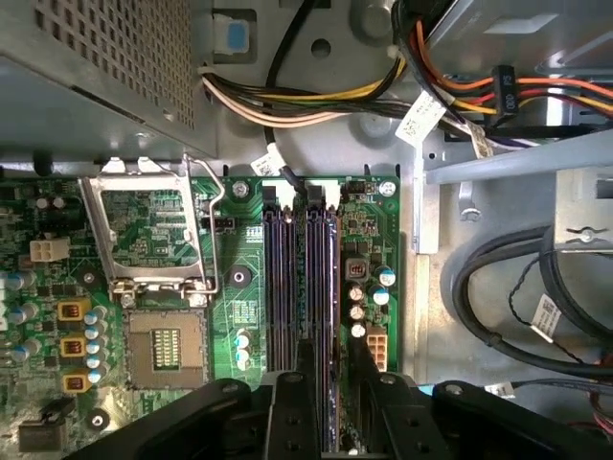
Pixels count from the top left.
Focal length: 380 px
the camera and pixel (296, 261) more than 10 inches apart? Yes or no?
No.
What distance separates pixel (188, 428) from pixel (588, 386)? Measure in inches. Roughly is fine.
7 inches.
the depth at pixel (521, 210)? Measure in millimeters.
201 millimeters.
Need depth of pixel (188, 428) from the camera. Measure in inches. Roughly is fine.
3 inches.
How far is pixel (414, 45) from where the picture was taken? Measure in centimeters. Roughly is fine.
14 centimeters.
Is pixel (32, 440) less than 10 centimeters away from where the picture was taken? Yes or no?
No.
